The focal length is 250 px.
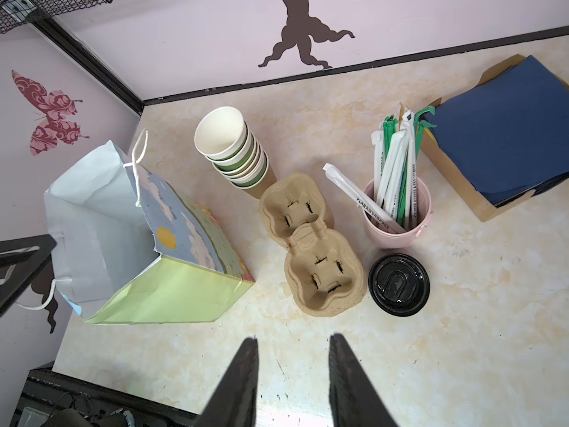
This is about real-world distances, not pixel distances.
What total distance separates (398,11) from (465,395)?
666 millimetres

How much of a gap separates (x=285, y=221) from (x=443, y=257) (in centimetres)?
27.2

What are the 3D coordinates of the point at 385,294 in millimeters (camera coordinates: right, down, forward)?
(163, 121, 408)

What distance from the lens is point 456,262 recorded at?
16.14 inches

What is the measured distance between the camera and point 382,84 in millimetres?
564

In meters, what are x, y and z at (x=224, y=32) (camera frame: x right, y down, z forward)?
(-0.145, -0.417, 0.610)

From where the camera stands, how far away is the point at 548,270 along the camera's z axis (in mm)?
369

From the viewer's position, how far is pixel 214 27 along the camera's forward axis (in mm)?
603

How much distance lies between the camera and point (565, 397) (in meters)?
0.327

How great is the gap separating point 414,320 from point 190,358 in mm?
415

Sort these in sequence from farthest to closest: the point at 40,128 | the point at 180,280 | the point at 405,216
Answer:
the point at 40,128, the point at 405,216, the point at 180,280

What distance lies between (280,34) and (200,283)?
1.840 feet

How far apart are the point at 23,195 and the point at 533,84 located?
1.054 metres

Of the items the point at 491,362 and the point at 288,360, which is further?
the point at 288,360

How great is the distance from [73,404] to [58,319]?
224mm

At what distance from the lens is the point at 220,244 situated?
0.486 metres

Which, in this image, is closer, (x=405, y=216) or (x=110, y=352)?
(x=405, y=216)

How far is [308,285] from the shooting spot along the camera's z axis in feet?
1.262

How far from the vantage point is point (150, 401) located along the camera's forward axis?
0.507 m

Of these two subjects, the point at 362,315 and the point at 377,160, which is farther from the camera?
the point at 362,315

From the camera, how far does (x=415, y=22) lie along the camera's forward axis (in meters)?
0.534

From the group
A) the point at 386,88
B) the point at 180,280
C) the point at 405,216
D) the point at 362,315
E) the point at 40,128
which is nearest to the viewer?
the point at 180,280

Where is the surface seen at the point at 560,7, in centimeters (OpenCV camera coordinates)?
(54.8, -38.0, 47.0)
